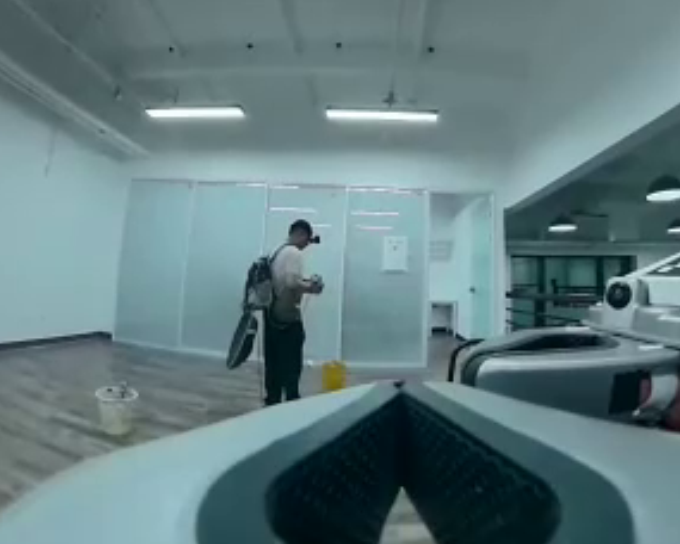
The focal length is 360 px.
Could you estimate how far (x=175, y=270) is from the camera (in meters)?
4.912

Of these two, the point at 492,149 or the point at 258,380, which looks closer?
the point at 258,380

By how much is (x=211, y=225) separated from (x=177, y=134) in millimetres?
1510

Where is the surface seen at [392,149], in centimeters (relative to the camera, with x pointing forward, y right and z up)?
(471.4, 70.7, 168.7)

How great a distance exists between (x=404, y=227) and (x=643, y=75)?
3.308 m

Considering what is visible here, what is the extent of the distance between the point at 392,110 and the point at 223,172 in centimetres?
264.6

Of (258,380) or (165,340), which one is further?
(165,340)

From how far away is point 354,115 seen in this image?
139.37 inches

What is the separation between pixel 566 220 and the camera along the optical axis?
4.750 meters

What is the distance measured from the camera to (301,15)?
319.8 cm

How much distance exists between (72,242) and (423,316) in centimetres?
468.4

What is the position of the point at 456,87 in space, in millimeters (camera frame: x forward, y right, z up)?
(3964, 1442, 2305)

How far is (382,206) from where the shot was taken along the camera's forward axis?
472.6cm

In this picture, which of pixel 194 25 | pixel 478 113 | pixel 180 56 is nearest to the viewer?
pixel 194 25

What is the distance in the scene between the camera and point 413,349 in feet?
15.296

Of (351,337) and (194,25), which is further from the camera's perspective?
(351,337)

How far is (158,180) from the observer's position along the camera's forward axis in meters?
4.965

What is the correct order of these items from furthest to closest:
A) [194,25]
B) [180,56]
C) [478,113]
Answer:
[478,113]
[180,56]
[194,25]

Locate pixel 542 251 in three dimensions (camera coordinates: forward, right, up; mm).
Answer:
(5065, 3127, 243)

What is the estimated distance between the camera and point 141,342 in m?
4.919

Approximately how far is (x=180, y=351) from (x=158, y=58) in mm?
3884

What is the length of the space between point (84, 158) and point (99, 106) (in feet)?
2.391

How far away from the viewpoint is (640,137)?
192.1 cm
